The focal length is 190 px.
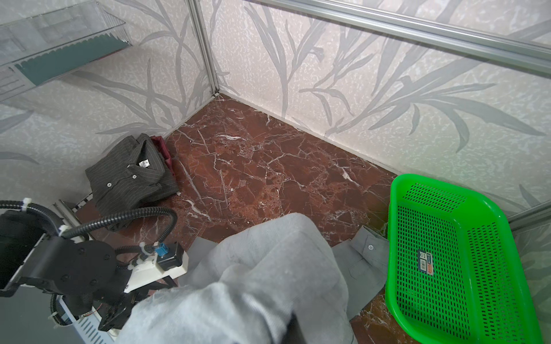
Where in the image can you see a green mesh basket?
(391, 238)

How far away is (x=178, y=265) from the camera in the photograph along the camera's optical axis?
1.008 feet

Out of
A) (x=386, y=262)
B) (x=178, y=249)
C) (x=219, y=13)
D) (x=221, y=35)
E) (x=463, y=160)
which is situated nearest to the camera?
(x=178, y=249)

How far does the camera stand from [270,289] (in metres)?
0.081

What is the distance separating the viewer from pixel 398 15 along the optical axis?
0.430 metres

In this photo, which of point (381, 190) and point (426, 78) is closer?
point (426, 78)

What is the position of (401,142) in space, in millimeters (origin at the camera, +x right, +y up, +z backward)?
(432, 96, -630)

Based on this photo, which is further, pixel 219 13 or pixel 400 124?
pixel 219 13

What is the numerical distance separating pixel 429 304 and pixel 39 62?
1067mm

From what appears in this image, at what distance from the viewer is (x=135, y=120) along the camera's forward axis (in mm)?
741

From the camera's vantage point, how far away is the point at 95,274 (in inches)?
9.27

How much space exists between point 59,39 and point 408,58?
884 mm

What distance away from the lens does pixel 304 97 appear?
729mm

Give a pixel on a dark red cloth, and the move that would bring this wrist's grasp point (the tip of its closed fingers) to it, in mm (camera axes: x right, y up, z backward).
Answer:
(162, 149), offset (-379, 132, -603)

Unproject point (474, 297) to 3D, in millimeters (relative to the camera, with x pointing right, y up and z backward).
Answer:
(502, -281, -470)

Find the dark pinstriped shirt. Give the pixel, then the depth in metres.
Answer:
(131, 175), 0.602 metres

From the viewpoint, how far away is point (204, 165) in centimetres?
70.6

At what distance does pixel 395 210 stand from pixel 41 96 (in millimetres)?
972

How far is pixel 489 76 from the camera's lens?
42.3cm

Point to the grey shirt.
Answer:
[268,268]

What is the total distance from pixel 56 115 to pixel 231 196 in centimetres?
54.1
